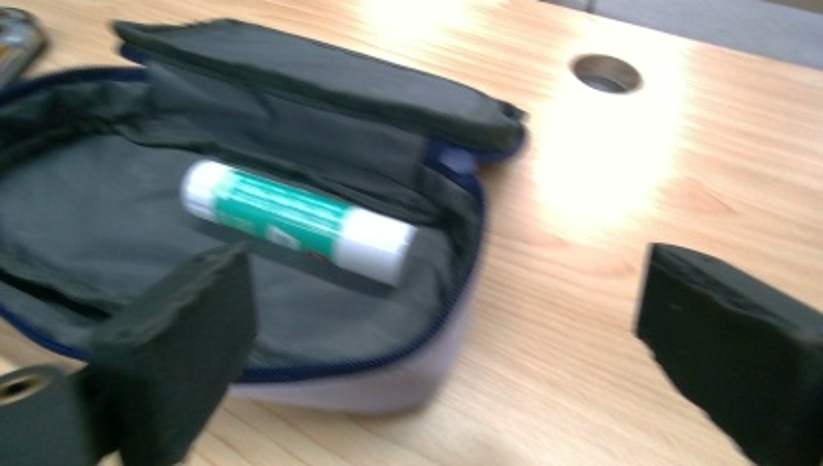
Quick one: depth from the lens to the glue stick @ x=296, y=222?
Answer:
168 mm
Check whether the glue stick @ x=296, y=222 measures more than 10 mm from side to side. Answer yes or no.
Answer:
yes
